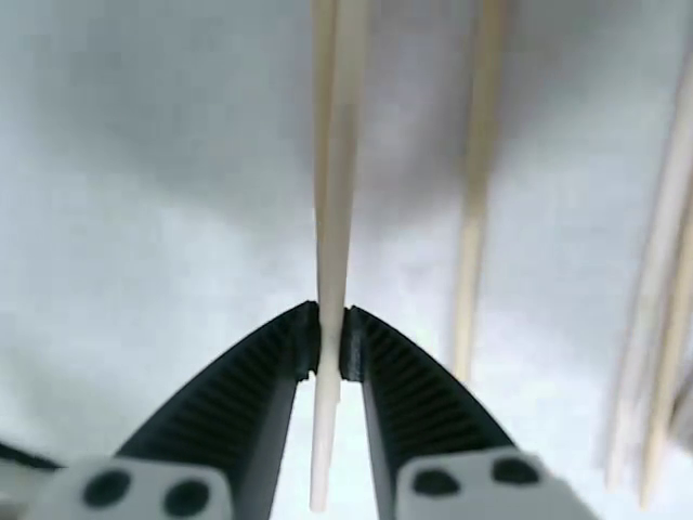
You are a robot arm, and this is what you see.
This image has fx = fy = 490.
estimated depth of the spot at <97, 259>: 16.1 cm
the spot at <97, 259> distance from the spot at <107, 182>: 3.1 cm
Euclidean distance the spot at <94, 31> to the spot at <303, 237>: 7.5 cm
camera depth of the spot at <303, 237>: 14.8 cm
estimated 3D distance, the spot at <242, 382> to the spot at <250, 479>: 2.3 cm
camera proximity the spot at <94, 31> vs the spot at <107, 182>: The spot at <94, 31>
